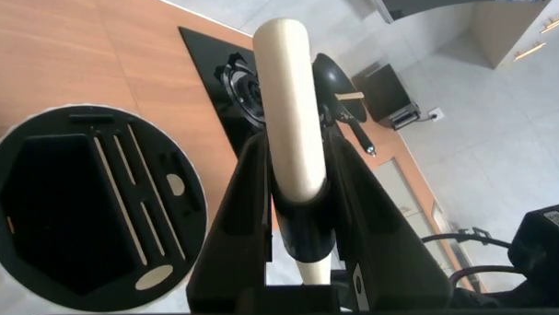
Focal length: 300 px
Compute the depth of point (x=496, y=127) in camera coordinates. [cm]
Approx. 150.1 cm
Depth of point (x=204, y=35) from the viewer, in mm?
Approx. 680 mm
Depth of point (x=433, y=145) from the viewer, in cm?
Approx. 165.1 cm
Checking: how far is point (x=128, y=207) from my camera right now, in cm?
Approx. 17.0 cm
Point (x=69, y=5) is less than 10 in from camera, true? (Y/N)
N
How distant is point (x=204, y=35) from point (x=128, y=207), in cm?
Approx. 60.2 cm
